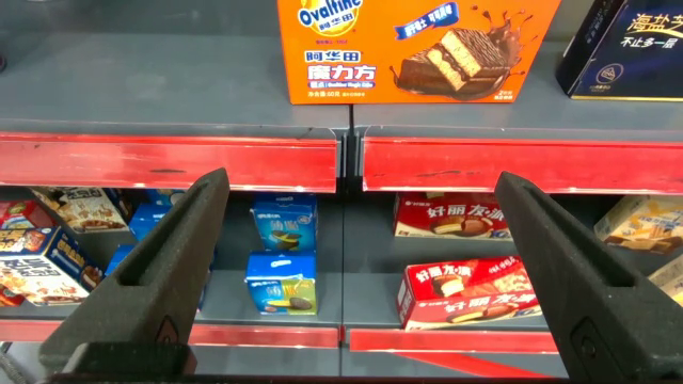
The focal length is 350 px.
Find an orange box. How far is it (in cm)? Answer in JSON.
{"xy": [378, 51], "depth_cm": 23.6}
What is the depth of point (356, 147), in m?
0.25
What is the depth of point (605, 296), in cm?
7.4
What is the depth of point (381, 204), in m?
0.67
